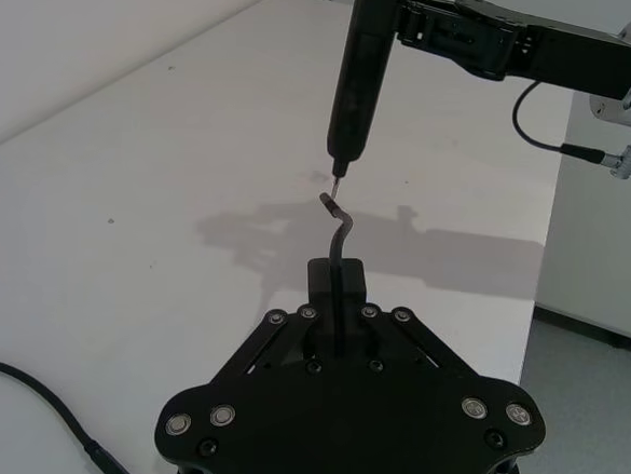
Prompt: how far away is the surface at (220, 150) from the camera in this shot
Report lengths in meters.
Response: About 0.454 meters from the camera.

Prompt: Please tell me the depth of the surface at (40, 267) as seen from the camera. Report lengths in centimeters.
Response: Depth: 31.7 centimeters.

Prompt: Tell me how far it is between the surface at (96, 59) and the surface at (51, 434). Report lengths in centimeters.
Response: Approximately 41.4 centimeters.

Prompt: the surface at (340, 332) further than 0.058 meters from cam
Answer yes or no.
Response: yes

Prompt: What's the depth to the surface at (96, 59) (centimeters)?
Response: I'd say 48.6 centimeters.

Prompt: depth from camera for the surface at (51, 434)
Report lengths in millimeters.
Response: Close to 232 millimeters.

